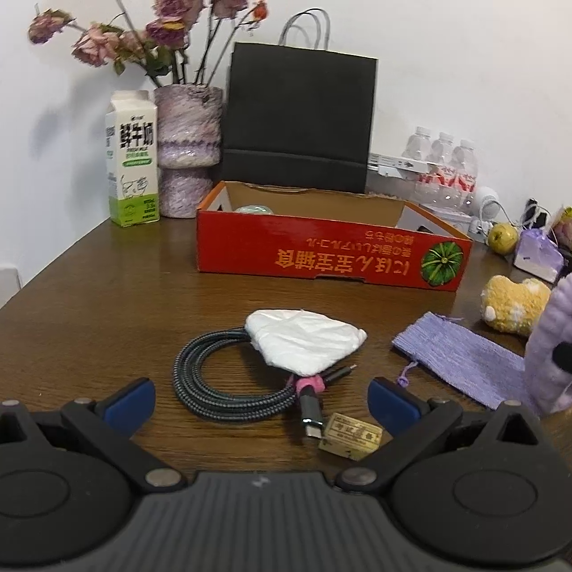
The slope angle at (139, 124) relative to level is 88°.
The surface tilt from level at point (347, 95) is 89°.
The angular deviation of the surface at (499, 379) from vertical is 86°.
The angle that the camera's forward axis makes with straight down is 65°.
